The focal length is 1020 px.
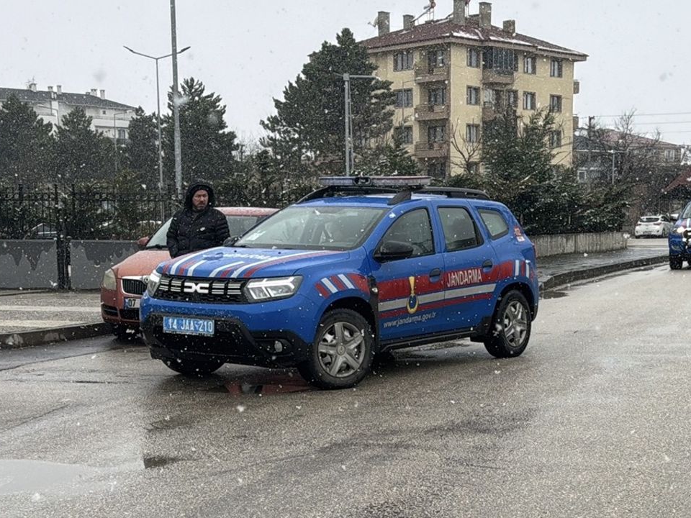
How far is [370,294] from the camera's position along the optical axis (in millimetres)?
8334

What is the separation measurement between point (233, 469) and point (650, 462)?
2.34 m

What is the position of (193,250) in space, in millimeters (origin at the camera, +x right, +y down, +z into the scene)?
(-1612, -95, 10899)

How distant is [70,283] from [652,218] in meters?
50.7

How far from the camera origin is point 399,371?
30.4 feet

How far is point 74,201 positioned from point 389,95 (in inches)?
1911

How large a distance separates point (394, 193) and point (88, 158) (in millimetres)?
70933

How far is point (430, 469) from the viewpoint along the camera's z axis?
18.4 ft

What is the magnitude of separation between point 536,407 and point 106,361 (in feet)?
15.8

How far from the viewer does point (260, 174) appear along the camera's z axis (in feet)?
72.2

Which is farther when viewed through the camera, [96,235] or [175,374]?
[96,235]

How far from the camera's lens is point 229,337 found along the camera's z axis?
7805 millimetres

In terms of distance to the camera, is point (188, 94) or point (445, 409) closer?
point (445, 409)

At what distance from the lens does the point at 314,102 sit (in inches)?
2487

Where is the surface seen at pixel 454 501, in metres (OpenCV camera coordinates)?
(0.53, 1.19, 5.00)

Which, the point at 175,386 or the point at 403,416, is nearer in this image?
the point at 403,416

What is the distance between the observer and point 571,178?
32.0m

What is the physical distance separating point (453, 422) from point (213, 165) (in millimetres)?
63294

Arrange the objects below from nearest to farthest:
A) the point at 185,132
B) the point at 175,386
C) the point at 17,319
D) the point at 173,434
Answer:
1. the point at 173,434
2. the point at 175,386
3. the point at 17,319
4. the point at 185,132

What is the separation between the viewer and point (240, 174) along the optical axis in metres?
22.2

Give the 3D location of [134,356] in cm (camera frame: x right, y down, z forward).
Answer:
(-219, 101, 1071)

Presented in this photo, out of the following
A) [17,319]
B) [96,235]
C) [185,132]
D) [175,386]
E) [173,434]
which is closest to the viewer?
[173,434]

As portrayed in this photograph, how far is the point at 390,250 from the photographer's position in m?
8.45
